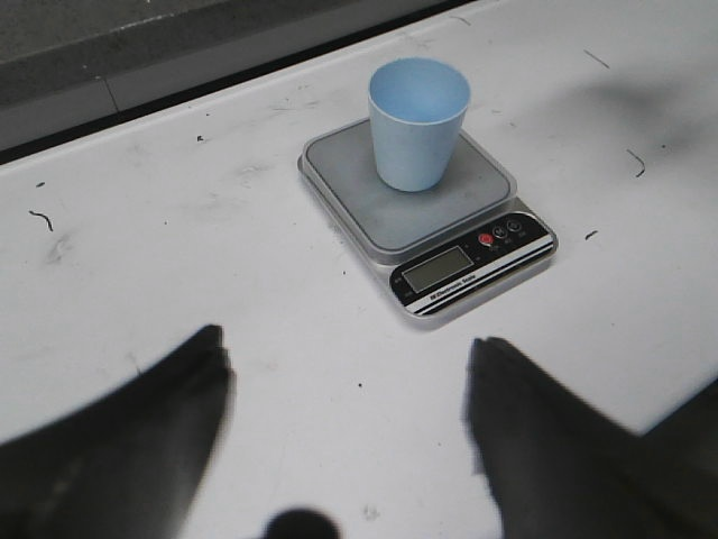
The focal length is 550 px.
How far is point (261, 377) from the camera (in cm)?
39.2
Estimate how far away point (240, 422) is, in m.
0.372
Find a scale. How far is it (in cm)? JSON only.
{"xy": [444, 247], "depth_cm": 43.5}
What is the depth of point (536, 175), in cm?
51.5
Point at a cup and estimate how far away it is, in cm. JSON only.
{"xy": [420, 96], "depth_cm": 43.7}
